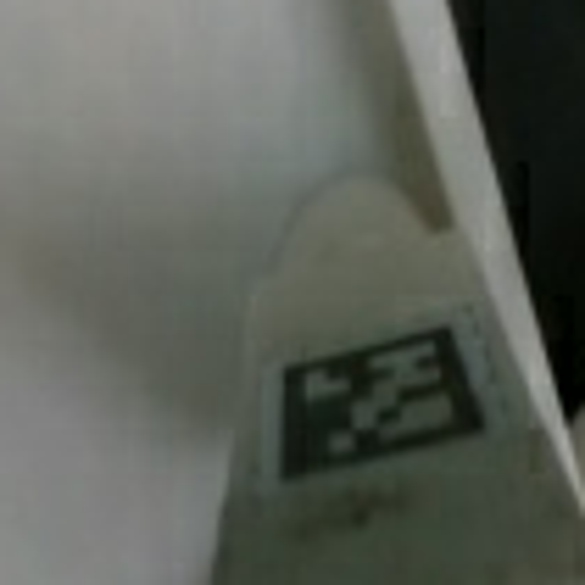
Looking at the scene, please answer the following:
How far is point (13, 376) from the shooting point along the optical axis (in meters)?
0.133

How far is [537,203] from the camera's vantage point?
0.139 m

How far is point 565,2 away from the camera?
0.134m

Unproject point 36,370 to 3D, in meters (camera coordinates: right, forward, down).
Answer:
(-0.037, 0.132, 0.007)

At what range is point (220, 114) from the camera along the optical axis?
0.121 m

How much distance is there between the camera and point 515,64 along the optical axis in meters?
0.137

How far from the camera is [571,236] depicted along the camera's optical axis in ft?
0.457

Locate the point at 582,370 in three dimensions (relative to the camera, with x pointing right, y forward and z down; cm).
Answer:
(4.8, 14.2, 0.7)

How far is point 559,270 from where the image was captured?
14.0 centimetres

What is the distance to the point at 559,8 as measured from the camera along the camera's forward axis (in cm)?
13.4

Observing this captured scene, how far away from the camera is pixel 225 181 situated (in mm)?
123
